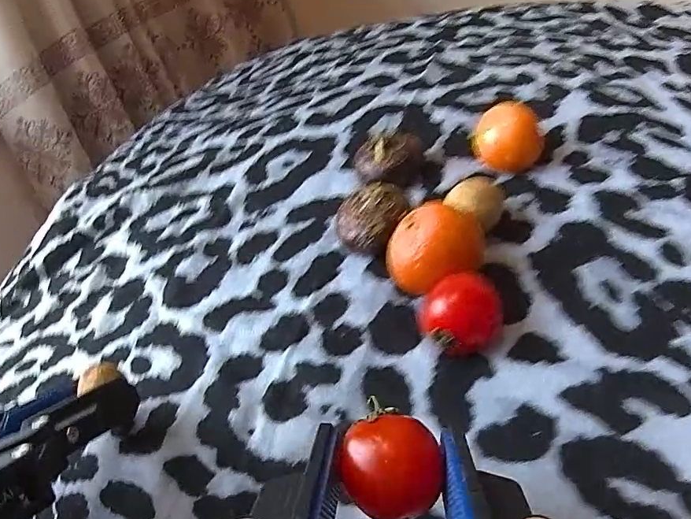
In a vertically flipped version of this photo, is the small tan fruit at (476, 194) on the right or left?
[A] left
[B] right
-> [B]
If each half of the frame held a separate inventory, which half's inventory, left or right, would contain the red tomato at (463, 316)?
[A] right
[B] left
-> [A]
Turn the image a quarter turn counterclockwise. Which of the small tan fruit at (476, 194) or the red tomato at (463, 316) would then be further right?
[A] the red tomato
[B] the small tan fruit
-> [A]
